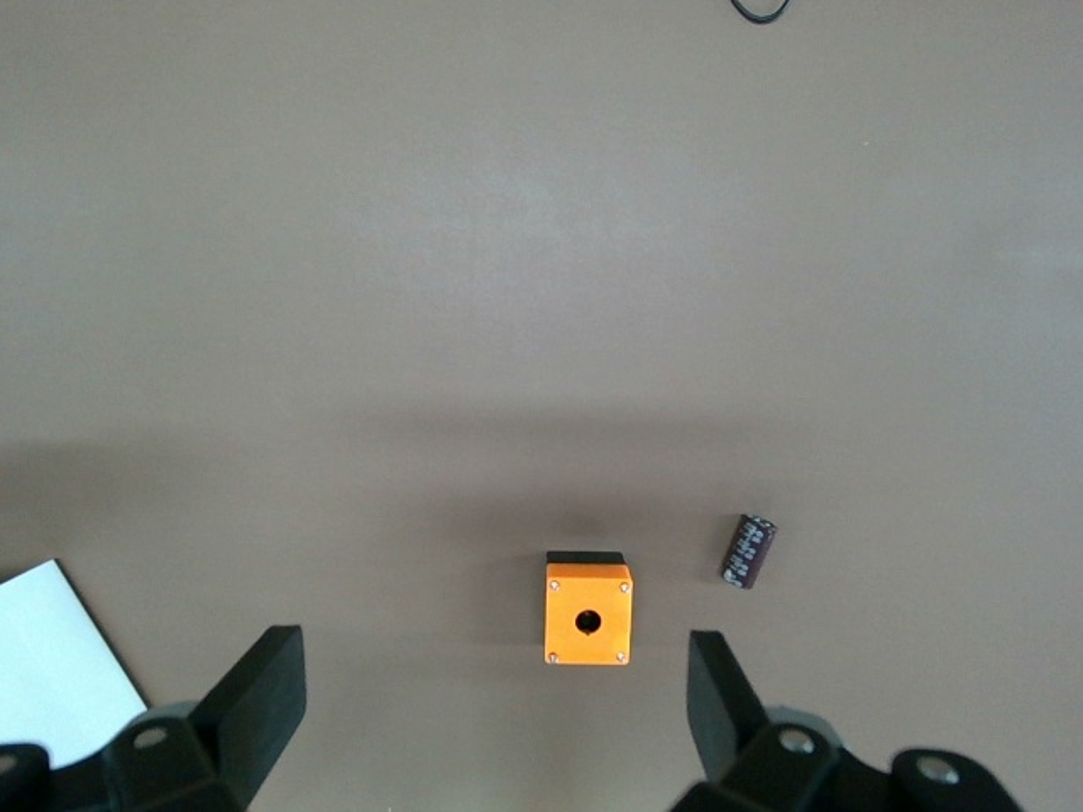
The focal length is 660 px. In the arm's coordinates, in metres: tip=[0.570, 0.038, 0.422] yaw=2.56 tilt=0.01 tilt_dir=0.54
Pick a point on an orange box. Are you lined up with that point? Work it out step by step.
Orange box: pixel (588, 584)
Where the gripper would land: (530, 416)
Offset right in the image ≈ 0.047 m
Offset up in the image ≈ -0.135 m
Image right, in the arm's axes = (cos(yaw), sin(yaw)) = (cos(2.56), sin(2.56)) = (-0.836, 0.549)
Image up, in the arm's axes = (-sin(yaw), cos(yaw)) = (-0.549, -0.836)
Move = offset right · image right + offset up · image up = 0.047 · (-0.836, 0.549) + (-0.135) · (-0.549, -0.836) = (0.035, 0.139) m
Target = tip + move = (0.570, 0.038) + (0.035, 0.139) = (0.605, 0.177) m
Distance to move = √(0.035² + 0.139²) = 0.143 m
Lined up (within 0.02 m)? 0.143 ≥ 0.02, so no
